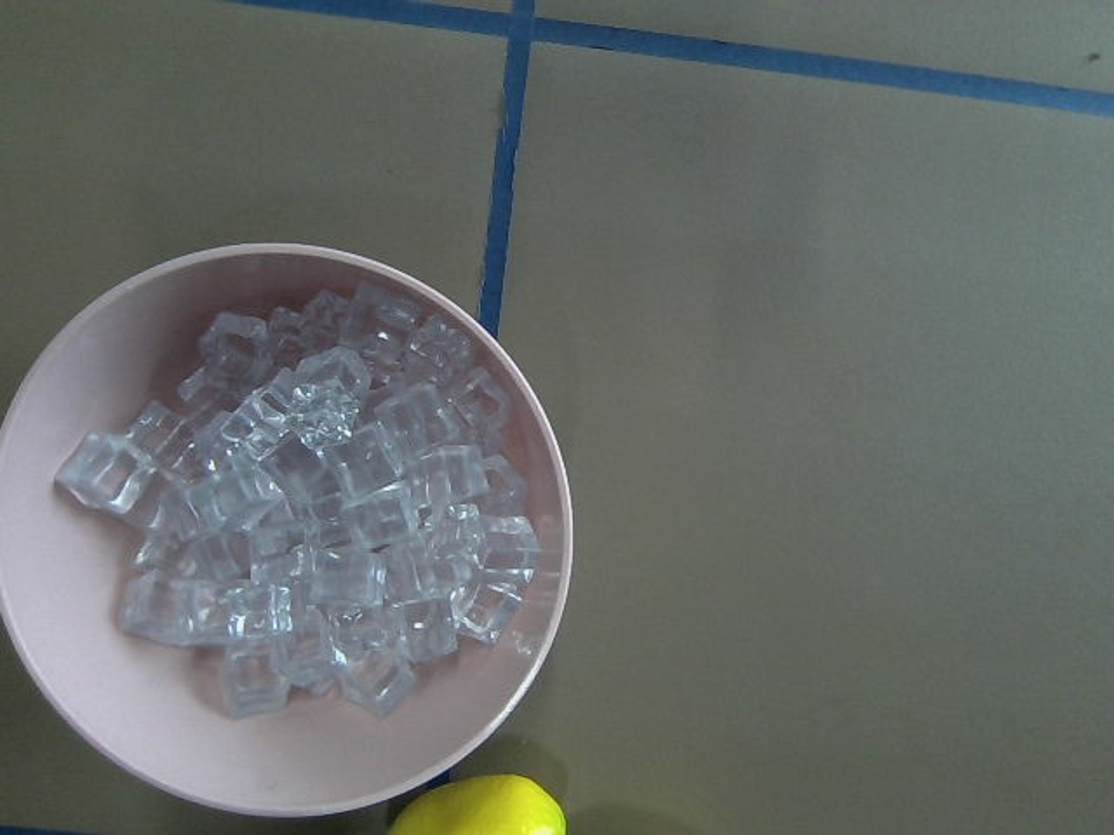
Drawing a vertical divider line midway between the lemon and the ice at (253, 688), which side of it is the lemon on, right or left?
Answer: right
Suppose a tracker confused the two and placed the ice at the lemon's location. In the image, is its error toward the right or left?
Answer: right
